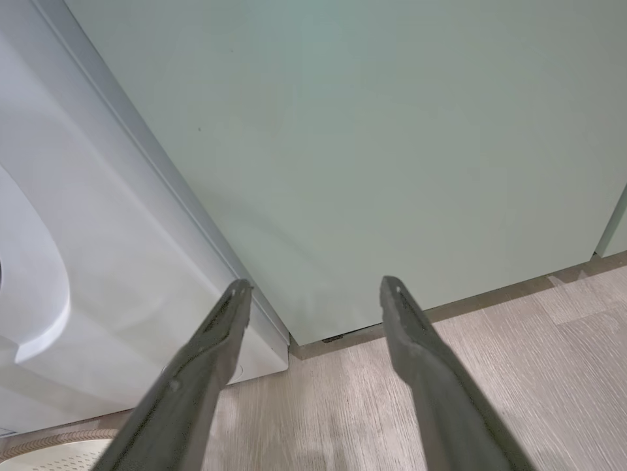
Q: Am I right that pixel (328, 389) is closer to the camera than pixel (507, 103), or not?
A: no
Q: For the log: distance between the washing machine at pixel (111, 216) and the pale green panel at pixel (385, 131) in cm? Roughly is fine. Digits only.
A: 22
Q: How far from the camera would you say the washing machine at pixel (111, 216) is in cm? Roughly is fine. Digits only.
A: 25
Q: Which sits closer to the camera, the pale green panel at pixel (385, 131) or pixel (289, 252), in this frame?
A: pale green panel at pixel (385, 131)
Q: Is pixel (144, 217) at a shallower depth than pixel (171, 329)?
A: yes
Q: closer to camera: pixel (138, 231) or pixel (621, 405)?
A: pixel (138, 231)
Q: I'd like to know the distance between pixel (289, 252) and pixel (507, 103). Measure in cm. Roughly is fine. Digits only.
A: 22
